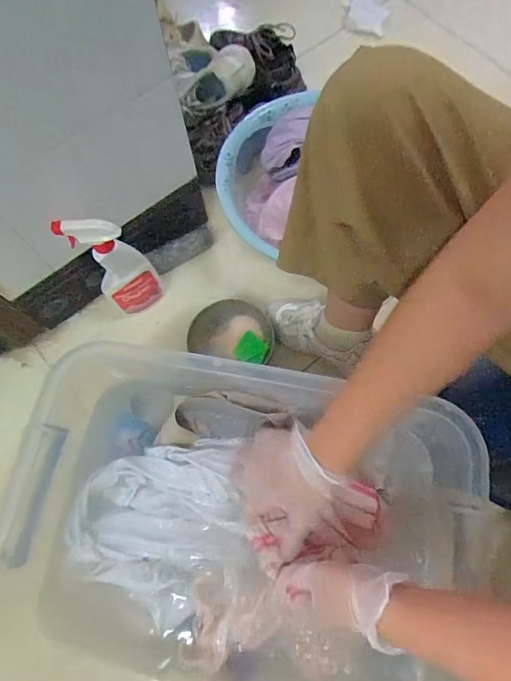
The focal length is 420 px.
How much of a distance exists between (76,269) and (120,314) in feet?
0.38

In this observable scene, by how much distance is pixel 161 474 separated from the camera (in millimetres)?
496

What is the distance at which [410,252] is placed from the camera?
19.42 inches

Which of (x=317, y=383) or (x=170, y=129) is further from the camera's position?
(x=170, y=129)

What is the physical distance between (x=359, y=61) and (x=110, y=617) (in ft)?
1.98

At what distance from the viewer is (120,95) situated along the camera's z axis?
549 millimetres

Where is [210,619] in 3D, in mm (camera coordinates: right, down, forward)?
(-49, 302, 455)

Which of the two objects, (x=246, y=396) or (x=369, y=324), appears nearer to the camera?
(x=246, y=396)

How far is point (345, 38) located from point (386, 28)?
0.616 feet

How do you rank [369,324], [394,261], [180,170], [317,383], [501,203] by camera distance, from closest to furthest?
[501,203] → [317,383] → [394,261] → [369,324] → [180,170]

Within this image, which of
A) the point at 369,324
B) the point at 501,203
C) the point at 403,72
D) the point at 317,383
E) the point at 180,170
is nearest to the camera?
the point at 501,203

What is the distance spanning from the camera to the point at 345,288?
20.91 inches

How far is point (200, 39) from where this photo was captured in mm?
930

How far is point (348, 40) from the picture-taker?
1.00m

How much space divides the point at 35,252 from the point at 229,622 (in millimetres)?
565

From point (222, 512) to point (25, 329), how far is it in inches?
19.54

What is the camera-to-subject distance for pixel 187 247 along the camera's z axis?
2.665ft

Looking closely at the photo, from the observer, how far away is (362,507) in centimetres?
48.7

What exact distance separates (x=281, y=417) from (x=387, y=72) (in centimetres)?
35.6

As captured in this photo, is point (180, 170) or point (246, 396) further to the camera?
point (180, 170)

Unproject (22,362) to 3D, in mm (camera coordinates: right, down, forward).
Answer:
(-432, 40, 778)

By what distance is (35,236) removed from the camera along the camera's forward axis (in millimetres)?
613

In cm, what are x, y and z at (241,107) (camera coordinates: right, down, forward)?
(-2.6, -45.3, 81.7)
